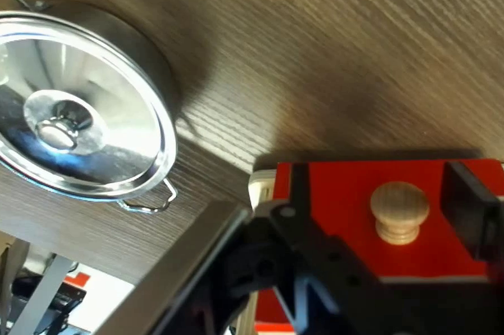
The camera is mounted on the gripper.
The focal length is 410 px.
Question: If the goal is to get the lidded metal pot at pixel <64, 109> farther from the photo's vertical midline, should I tap its right or left side?
A: right B: left
Answer: A

Question: Would the round wooden knob at pixel <399, 206> have to move leftward in the picture to reach its centre?
A: yes B: no
Answer: A

